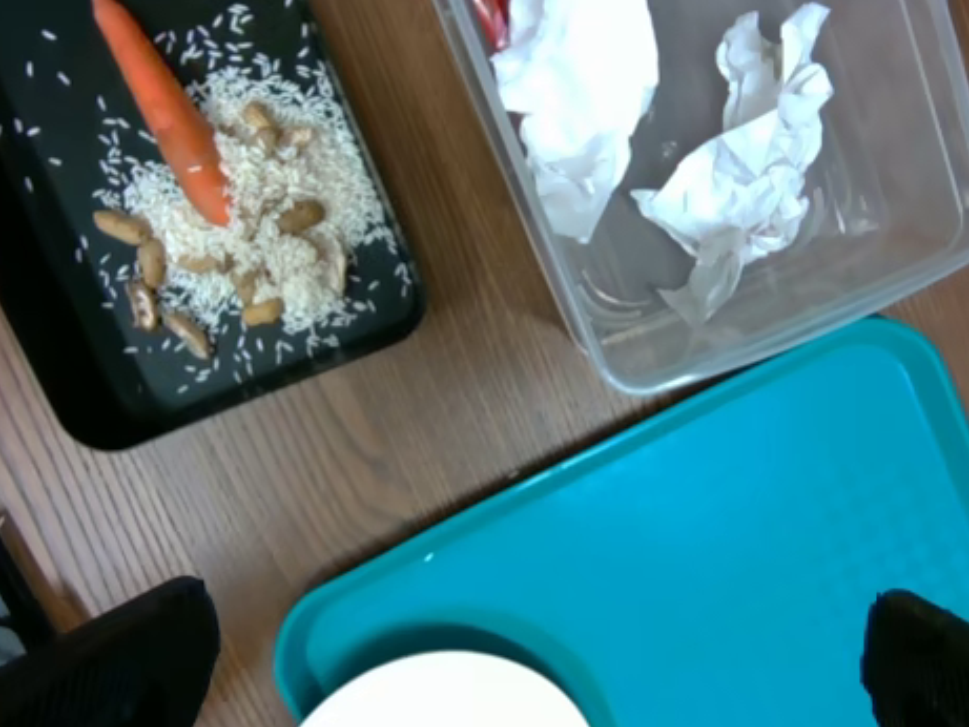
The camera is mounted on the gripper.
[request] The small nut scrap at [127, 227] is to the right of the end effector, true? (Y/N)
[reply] N.
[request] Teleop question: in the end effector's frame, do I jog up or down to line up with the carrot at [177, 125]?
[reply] Up.
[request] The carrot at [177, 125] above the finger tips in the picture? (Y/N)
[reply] Y.
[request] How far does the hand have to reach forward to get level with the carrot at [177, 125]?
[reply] 0.269 m.
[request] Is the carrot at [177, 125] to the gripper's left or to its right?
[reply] Left.
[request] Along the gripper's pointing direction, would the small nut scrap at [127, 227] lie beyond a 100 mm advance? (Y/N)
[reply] Y.
